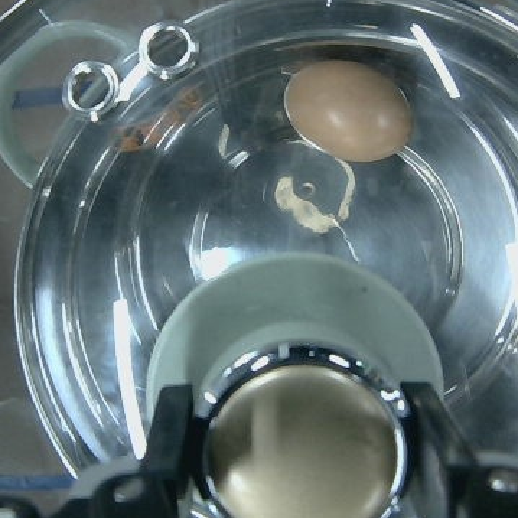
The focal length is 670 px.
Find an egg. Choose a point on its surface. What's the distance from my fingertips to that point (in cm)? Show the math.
Where the fingertips would meet: at (296, 426), depth ≈ 16.0 cm
Egg: at (344, 107), depth ≈ 27.0 cm
Ahead = object depth - fingertip depth = 27.0 - 16.0 = 11.0 cm
Right of the fingertips ≈ 2.7 cm
Down from the fingertips ≈ -8.8 cm
Straight-line distance = √(ahead² + right² + down²) = √(11.0² + 2.7² + (-8.8)²) = 14.3 cm
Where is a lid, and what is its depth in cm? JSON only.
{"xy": [124, 133], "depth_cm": 24.9}
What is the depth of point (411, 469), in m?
0.137
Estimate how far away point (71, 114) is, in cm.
23.4
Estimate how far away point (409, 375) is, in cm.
16.3
